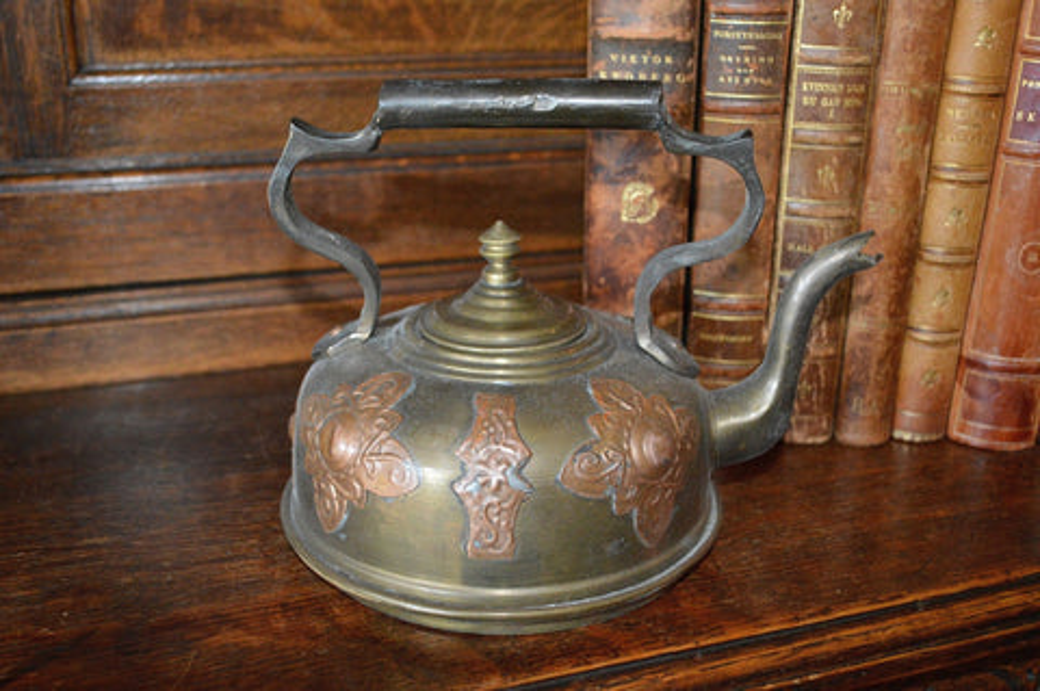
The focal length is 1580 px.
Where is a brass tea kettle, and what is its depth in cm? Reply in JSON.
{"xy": [525, 401], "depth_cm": 66.5}
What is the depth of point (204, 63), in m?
0.874
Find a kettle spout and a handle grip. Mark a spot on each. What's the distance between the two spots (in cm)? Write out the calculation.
Kettle spout: at (783, 358), depth ≈ 72.0 cm
Handle grip: at (516, 113), depth ≈ 66.9 cm
Gap in the image plane ≈ 15.9 cm
Depth gap = 72.0 − 66.9 = 5.1 cm
Straight-line distance = √(gap in the image plane² + depth gap²) = √(15.9² + 5.1²) = 16.7 cm
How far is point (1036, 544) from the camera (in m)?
0.737
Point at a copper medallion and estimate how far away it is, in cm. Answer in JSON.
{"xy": [633, 455], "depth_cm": 66.3}
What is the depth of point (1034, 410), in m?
0.820
